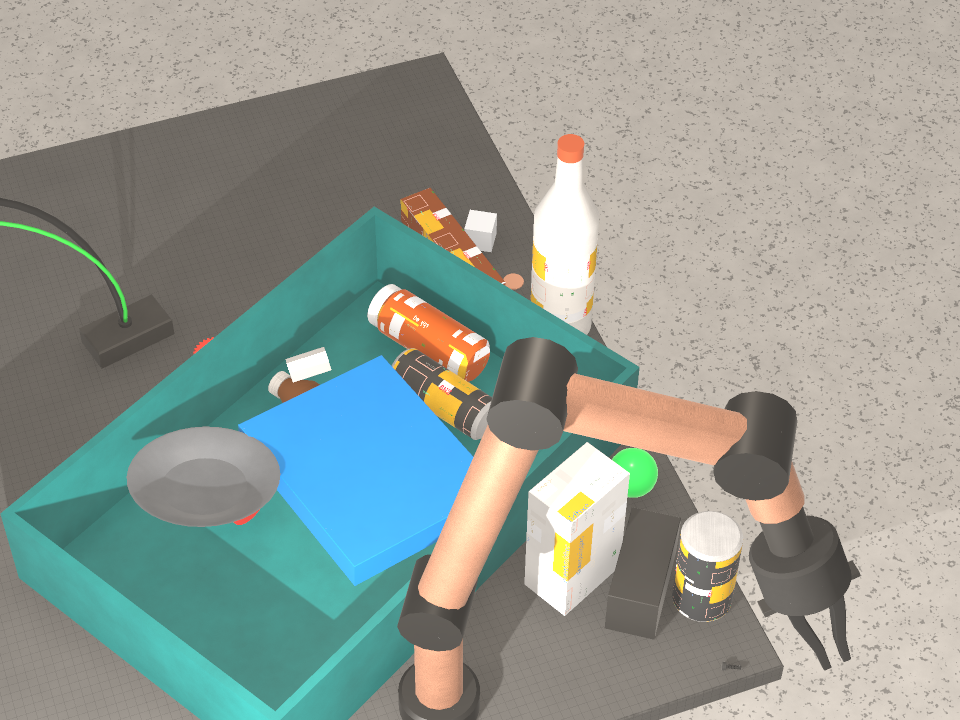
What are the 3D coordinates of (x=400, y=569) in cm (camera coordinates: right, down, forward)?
(-8.8, 23.3, 224.1)

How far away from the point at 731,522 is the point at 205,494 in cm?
56.7

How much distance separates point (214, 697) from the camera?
204.8 cm

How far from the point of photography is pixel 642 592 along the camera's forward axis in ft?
7.054

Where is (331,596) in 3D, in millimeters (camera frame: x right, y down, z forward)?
(-163, 260, 2217)

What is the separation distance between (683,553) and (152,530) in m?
0.601

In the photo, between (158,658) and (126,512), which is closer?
(158,658)

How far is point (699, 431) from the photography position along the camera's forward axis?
5.673ft

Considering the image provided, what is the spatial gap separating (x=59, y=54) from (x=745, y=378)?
160.8 cm

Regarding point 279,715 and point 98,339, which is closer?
point 279,715

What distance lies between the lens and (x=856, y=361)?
3.660m

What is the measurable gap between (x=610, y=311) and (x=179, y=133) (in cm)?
123.6

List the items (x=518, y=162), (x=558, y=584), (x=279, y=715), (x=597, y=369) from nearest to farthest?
(x=279, y=715), (x=558, y=584), (x=597, y=369), (x=518, y=162)

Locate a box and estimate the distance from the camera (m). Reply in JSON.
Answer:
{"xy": [364, 466], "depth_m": 2.223}

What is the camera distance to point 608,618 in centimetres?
217.9

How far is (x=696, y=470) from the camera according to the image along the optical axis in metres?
3.495

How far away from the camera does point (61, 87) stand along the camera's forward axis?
162.38 inches

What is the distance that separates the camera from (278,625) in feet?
7.190
